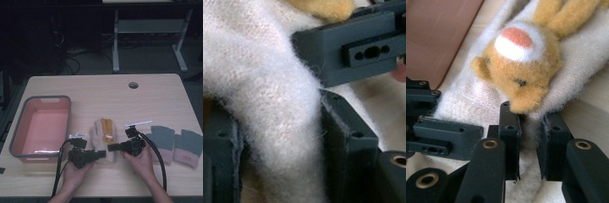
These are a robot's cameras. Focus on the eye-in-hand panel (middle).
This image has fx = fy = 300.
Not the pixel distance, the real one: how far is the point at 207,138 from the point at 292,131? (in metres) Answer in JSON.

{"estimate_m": 0.023}

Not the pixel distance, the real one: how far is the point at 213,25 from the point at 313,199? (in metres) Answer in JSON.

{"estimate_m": 0.057}

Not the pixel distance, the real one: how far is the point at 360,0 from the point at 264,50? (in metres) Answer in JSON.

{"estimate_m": 0.175}

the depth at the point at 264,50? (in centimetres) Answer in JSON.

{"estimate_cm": 8.7}

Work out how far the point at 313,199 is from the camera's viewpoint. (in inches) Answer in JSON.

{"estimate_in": 3.3}

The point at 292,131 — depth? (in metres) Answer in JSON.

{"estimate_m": 0.082}

